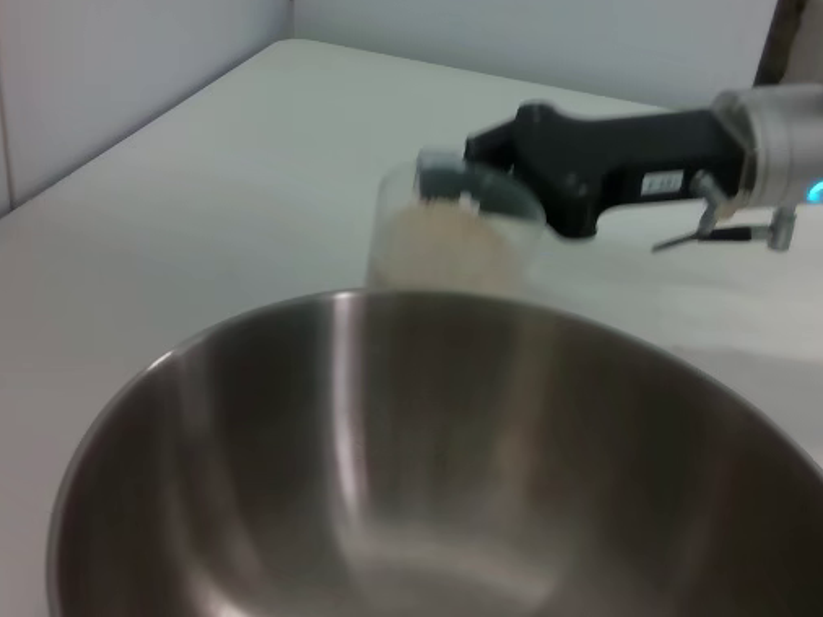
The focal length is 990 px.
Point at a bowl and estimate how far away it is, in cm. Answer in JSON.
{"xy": [474, 487], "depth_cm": 36.8}
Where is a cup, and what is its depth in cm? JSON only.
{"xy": [451, 245], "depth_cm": 42.4}
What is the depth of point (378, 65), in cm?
82.9
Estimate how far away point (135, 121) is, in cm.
68.5
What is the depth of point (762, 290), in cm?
55.0
